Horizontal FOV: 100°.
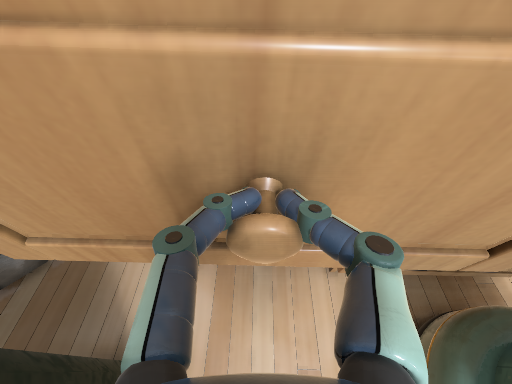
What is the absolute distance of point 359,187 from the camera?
9.6cm

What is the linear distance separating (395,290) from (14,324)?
930 mm

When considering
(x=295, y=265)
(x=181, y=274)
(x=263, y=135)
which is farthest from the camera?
(x=295, y=265)

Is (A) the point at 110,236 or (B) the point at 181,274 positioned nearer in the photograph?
(B) the point at 181,274

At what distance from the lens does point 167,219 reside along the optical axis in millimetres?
123

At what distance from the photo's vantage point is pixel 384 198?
0.337 ft

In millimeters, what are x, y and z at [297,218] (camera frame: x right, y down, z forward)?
(15, 10, 77)

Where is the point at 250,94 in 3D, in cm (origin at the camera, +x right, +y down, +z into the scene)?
(-0.2, -2.8, 6.3)

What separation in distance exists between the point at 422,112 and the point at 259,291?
66.4 cm

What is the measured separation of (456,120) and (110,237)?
19.9 cm

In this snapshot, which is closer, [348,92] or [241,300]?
[348,92]

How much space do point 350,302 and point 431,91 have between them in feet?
0.202

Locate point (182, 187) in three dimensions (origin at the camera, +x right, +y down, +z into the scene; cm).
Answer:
(-3.4, -0.2, 9.9)

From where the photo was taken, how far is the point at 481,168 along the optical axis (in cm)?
8.5

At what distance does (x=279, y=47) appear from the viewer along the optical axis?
53 mm

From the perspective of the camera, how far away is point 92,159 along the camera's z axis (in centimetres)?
8.5

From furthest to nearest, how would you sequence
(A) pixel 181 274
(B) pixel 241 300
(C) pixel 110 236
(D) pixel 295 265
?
1. (B) pixel 241 300
2. (D) pixel 295 265
3. (C) pixel 110 236
4. (A) pixel 181 274

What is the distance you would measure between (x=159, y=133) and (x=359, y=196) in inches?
3.53

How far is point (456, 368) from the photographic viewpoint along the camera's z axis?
1.377 feet

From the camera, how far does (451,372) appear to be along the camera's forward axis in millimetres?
421

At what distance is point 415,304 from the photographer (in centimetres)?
63.3

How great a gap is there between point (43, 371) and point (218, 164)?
0.392m

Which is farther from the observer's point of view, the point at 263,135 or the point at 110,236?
the point at 110,236
